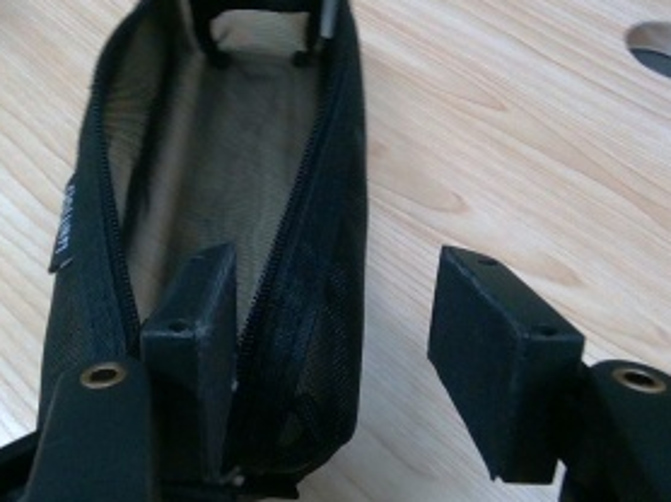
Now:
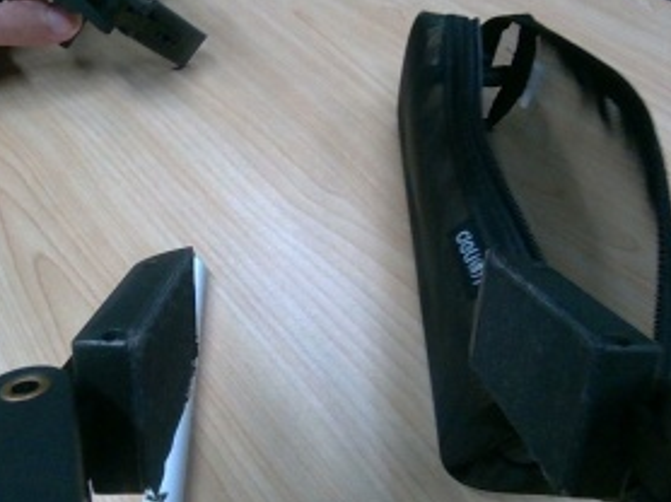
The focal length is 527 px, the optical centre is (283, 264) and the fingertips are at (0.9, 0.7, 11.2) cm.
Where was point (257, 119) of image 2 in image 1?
[15, 102]
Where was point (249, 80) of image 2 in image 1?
[12, 52]
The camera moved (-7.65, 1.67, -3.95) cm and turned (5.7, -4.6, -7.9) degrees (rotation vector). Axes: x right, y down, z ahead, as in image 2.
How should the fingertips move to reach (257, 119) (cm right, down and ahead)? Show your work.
In image 1: (15, 102)
Lens distortion: small
Corrected for the turn = (15, 102) rotated by (-5.7, 4.6, 7.9) degrees = (92, 132)
Shift in x = 92 - 257 = -165 px
Pixels from centre = 92 - 283 = -191 px
Depth = (focal length * move right - pixels from centre * move ahead) / shift = (527 * (-7.65) - (-191) * (-3.95)) / (-165) = (-4031.55 - 754.45) / (-165) = -4786 / (-165) = 29.0 cm
Right of the camera = (x - centre x) * depth / focal length = (257 - 283) * 29.0 / 527 = -1.4 cm
Down from the camera = (y - centre y) * depth / focal length = (119 - 264) * 29.0 / 527 = -8.0 cm
From the fingertips = (right, down, depth) - fingertips = (-1.4, -8.0, 29.0) - (0.9, 0.7, 11.2) = (-2.3, -8.7, 17.8) cm
Between the fingers? no
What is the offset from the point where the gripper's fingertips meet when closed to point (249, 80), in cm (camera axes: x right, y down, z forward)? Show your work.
In image 1: (12, 52)
Lens distortion: small
Corrected for the turn = (12, 52) rotated by (-5.7, 4.6, 7.9) degrees = (98, 87)
Shift in x = 98 - 249 = -151 px
Pixels from centre = 98 - 283 = -185 px
Depth = (focal length * move right - pixels from centre * move ahead) / shift = (527 * (-7.65) - (-185) * (-3.95)) / (-151) = (-4031.55 - 730.75) / (-151) = -4762.3 / (-151) = 31.5 cm
Right of the camera = (x - centre x) * depth / focal length = (249 - 283) * 31.5 / 527 = -2.0 cm
Down from the camera = (y - centre y) * depth / focal length = (80 - 264) * 31.5 / 527 = -11.0 cm
From the fingertips = (right, down, depth) - fingertips = (-2.0, -11.0, 31.5) - (0.9, 0.7, 11.2) = (-2.9, -11.7, 20.3) cm
Between the fingers? no
